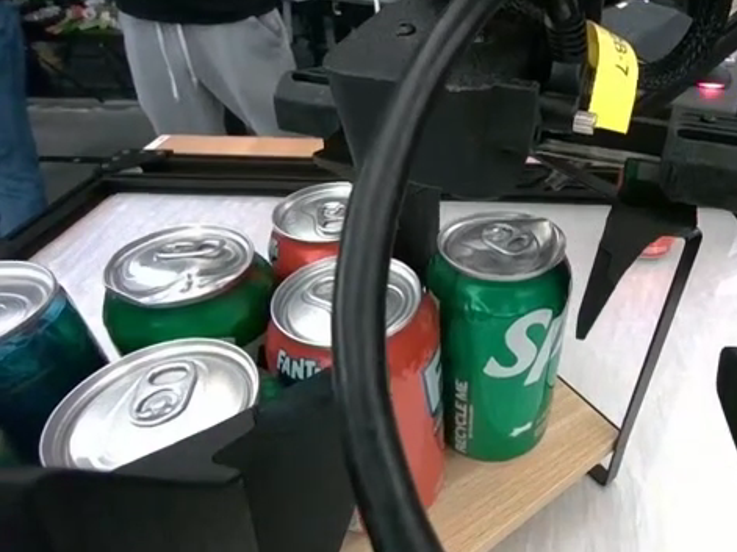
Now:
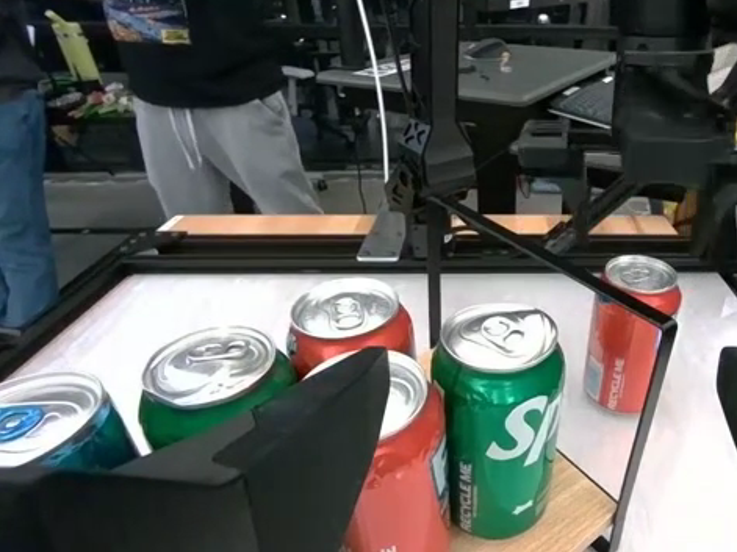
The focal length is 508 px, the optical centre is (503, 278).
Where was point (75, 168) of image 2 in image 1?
[62, 93]
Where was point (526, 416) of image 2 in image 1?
[528, 331]
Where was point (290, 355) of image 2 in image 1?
[271, 261]
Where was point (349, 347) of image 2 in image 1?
[335, 252]
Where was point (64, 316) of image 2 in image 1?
[45, 232]
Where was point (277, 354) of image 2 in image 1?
[255, 256]
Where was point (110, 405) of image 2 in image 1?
[65, 300]
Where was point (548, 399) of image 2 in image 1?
[553, 313]
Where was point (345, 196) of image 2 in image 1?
hidden
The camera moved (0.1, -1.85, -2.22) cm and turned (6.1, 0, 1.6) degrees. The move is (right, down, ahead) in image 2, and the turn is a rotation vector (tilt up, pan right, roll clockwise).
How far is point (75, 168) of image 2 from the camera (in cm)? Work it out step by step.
Same point in image 1: (62, 93)
Lens distortion: small
With the camera's turn undone = (62, 93) rotated by (-6.1, 0, -1.6) degrees = (71, 164)
Shift in x = 71 - 75 = -4 px, too small to triangulate
Depth by eye ≈ 309.6 cm
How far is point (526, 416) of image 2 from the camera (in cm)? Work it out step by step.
Same point in image 1: (528, 331)
Lens distortion: small
With the camera's turn undone = (528, 331) rotated by (-6.1, 0, -1.6) degrees = (531, 386)
Shift in y = 386 - 416 = -30 px
Pixels from centre = 386 - 278 = 108 px
Depth = (focal length * move down - pixels from centre * move ahead) / shift = (508 * (-1.85) - 108 * (-2.22)) / (-30) = (-939.8 - (-239.76)) / (-30) = -700.04 / (-30) = 23.3 cm
